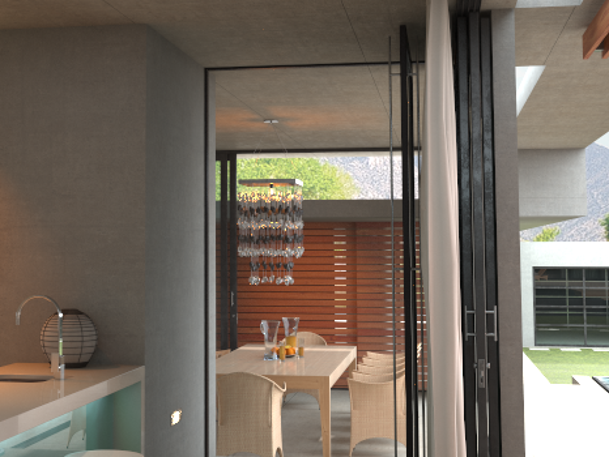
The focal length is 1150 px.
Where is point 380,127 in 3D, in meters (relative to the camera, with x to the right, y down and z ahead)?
(0.86, -1.15, 13.09)

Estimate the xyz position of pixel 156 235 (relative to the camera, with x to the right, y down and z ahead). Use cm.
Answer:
(-92, 4, 712)

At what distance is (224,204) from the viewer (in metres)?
15.9

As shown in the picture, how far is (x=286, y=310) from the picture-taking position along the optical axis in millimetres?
19591

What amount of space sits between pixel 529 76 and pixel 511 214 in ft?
13.2

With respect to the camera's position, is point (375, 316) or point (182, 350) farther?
point (375, 316)

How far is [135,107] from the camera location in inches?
271

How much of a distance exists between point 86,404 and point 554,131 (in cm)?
917

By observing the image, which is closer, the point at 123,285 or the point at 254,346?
the point at 123,285

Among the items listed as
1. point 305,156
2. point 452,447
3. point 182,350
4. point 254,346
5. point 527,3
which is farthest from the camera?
point 305,156

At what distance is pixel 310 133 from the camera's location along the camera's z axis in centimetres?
1376

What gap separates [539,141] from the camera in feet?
49.4

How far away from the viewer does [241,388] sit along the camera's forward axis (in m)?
9.75

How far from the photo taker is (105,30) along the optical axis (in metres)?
6.90

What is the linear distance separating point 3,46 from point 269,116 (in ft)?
17.0

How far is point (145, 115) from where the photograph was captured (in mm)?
6866

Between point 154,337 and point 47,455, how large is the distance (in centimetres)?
155

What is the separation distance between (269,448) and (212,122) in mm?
2795

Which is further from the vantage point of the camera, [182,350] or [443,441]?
[182,350]

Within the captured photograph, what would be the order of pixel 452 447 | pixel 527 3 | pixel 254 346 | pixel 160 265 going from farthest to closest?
pixel 254 346, pixel 160 265, pixel 527 3, pixel 452 447

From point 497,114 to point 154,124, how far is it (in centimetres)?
206

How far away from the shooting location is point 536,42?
7.76m

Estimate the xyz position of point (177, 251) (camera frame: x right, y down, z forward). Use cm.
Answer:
(-85, 15, 769)
